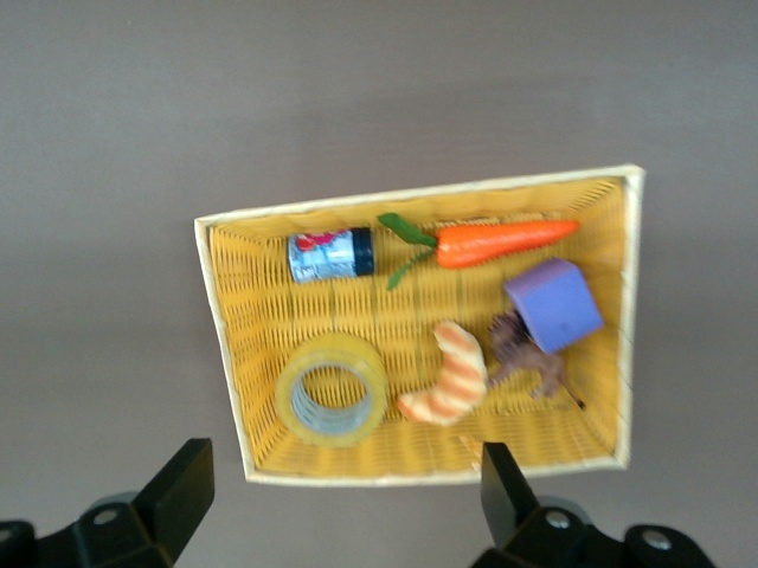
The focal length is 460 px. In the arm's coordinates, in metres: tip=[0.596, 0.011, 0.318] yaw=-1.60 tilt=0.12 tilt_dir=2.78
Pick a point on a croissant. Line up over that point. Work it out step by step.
Croissant: at (458, 391)
Going straight down, the gripper lands at: (380, 273)
Error right in the image: about 0.080 m
Error up in the image: about -0.115 m
Image right, in the arm's axes = (cos(yaw), sin(yaw)) = (cos(-1.60), sin(-1.60)) = (-0.029, -1.000)
Image up, in the arm's axes = (-sin(yaw), cos(yaw)) = (1.000, -0.029)
Move = error right * image right + error up * image up = 0.080 * (-0.029, -1.000) + (-0.115) * (1.000, -0.029) = (-0.117, -0.077) m
New position = tip + move = (0.596, 0.011) + (-0.117, -0.077) = (0.479, -0.066) m
Distance to move = sqrt((-0.117)^2 + (-0.077)^2) = 0.140 m
Lined up before the move (within 0.02 m)? 0.140 >= 0.02, so no
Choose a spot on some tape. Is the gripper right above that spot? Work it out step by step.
Tape: at (333, 426)
Going straight down, the gripper lands at: (380, 273)
Error right in the image: about -0.049 m
Error up in the image: about -0.158 m
Image right, in the arm's axes = (cos(yaw), sin(yaw)) = (cos(-1.60), sin(-1.60)) = (-0.029, -1.000)
Image up, in the arm's axes = (-sin(yaw), cos(yaw)) = (1.000, -0.029)
Move = error right * image right + error up * image up = -0.049 * (-0.029, -1.000) + (-0.158) * (1.000, -0.029) = (-0.157, 0.054) m
New position = tip + move = (0.596, 0.011) + (-0.157, 0.054) = (0.439, 0.065) m
Distance to move = sqrt((-0.157)^2 + 0.054^2) = 0.166 m
Lined up (within 0.02 m)? 0.166 >= 0.02, so no
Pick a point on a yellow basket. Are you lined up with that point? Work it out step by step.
Yellow basket: at (267, 314)
Going straight down, the gripper lands at: (380, 273)
Error right in the image: about -0.121 m
Error up in the image: about -0.045 m
Image right, in the arm's axes = (cos(yaw), sin(yaw)) = (cos(-1.60), sin(-1.60)) = (-0.029, -1.000)
Image up, in the arm's axes = (-sin(yaw), cos(yaw)) = (1.000, -0.029)
Move = error right * image right + error up * image up = -0.121 * (-0.029, -1.000) + (-0.045) * (1.000, -0.029) = (-0.041, 0.122) m
New position = tip + move = (0.596, 0.011) + (-0.041, 0.122) = (0.555, 0.133) m
Distance to move = sqrt((-0.041)^2 + 0.122^2) = 0.129 m
Lined up (within 0.02 m)? 0.129 >= 0.02, so no
